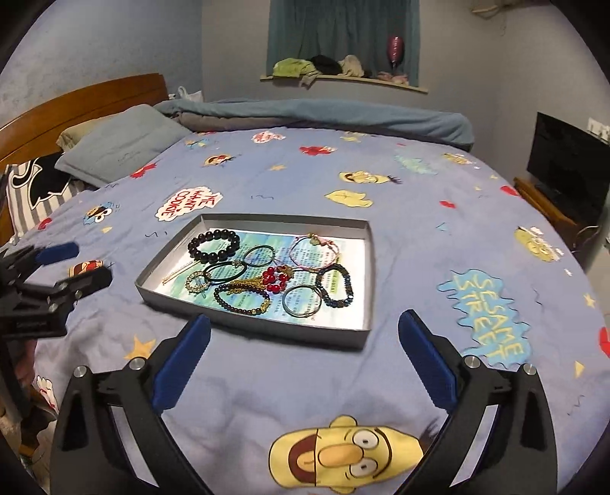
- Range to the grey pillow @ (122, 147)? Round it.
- Somewhere near 72 cm.
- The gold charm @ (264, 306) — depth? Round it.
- That's 26 cm.
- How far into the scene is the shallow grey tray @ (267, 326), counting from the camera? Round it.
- Estimated at 22 cm.
